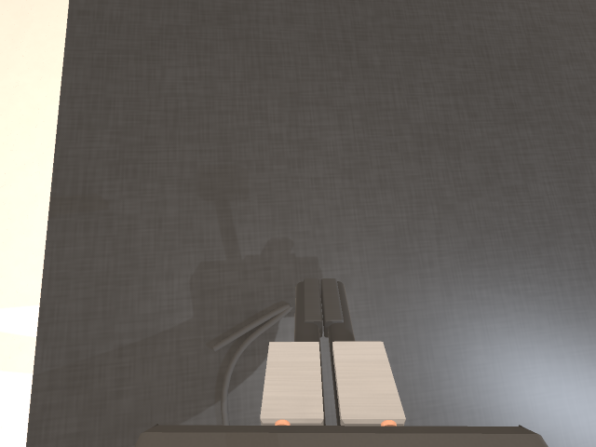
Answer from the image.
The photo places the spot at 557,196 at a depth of 372 millimetres.
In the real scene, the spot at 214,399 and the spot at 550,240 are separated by 444 millimetres, point to point.
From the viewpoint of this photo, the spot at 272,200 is 327 millimetres away.
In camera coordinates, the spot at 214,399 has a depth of 279 millimetres.
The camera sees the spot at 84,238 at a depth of 296 millimetres.
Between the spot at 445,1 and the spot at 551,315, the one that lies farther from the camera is the spot at 445,1.
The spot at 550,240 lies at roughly 357 millimetres from the camera.
